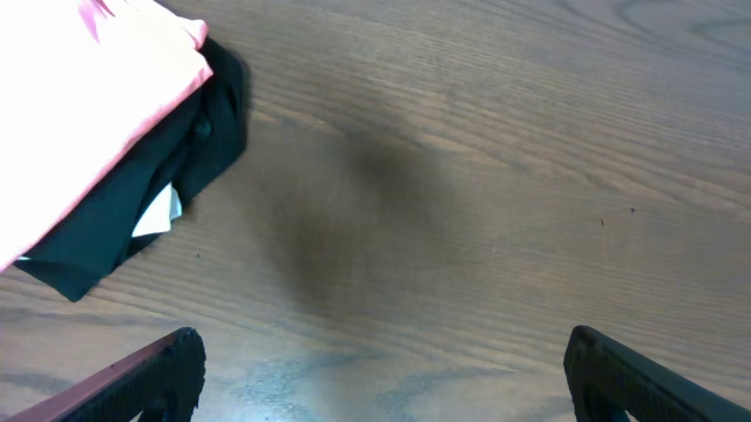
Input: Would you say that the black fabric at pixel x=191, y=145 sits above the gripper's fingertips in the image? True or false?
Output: True.
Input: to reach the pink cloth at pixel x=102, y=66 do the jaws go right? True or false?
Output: False
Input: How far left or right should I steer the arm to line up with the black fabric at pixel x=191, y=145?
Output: Something like 140 millimetres left.
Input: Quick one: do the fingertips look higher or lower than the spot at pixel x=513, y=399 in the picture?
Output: In the picture, the fingertips appear higher than the spot at pixel x=513, y=399.
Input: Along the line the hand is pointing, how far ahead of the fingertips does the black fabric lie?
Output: About 206 millimetres, forward only.
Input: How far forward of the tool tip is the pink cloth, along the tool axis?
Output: Estimated 157 millimetres.
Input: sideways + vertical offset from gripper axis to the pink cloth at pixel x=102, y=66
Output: It's 156 millimetres left and 52 millimetres up.
